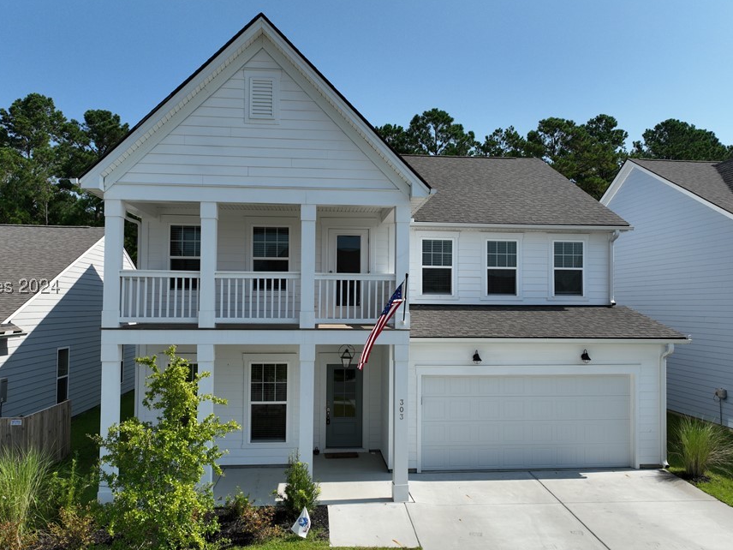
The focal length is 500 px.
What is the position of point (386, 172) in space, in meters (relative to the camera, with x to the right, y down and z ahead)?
(0.41, -2.05, 10.13)

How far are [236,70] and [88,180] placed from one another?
139 inches

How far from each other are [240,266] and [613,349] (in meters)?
9.09

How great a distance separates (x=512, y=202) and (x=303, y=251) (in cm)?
695

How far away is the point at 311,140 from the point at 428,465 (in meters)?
7.59

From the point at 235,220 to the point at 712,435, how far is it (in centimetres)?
1216

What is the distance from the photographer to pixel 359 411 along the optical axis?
12.7 meters

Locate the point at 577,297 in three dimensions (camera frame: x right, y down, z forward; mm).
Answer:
(5700, 615, 13385)

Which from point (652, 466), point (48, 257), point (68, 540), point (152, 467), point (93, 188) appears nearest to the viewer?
point (152, 467)

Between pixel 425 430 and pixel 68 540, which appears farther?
pixel 425 430

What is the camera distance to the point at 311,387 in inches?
378

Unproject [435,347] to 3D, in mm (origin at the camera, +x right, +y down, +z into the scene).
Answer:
(1567, 1643, 11284)

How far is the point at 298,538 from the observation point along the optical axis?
7.96 meters

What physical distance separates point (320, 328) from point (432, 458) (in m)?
4.04

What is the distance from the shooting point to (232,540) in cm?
791

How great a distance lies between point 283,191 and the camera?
10005mm

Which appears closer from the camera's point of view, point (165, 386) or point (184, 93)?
point (165, 386)

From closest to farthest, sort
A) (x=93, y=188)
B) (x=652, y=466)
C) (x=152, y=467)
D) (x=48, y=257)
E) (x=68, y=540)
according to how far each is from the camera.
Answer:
(x=152, y=467) < (x=68, y=540) < (x=93, y=188) < (x=652, y=466) < (x=48, y=257)

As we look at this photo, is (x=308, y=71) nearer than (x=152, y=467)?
No

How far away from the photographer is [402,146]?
37.9m

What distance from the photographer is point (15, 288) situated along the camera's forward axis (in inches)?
591

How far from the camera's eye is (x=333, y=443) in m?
12.7

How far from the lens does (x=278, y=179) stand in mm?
10014
